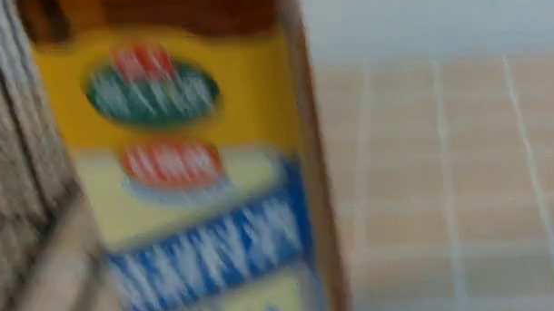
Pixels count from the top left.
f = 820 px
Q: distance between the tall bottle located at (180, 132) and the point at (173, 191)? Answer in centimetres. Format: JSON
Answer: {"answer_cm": 2}
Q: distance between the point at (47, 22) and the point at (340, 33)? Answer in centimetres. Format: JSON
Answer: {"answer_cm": 40}
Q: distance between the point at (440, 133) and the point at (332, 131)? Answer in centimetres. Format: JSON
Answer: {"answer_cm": 7}
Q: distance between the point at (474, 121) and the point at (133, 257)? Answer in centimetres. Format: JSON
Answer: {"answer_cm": 30}
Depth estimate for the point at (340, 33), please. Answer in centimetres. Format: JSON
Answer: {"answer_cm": 61}
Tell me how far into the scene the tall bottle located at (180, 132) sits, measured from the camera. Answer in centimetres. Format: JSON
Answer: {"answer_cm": 24}
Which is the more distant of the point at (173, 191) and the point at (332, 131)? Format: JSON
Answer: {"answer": "point at (332, 131)"}
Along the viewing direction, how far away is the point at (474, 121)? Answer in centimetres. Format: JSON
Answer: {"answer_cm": 51}
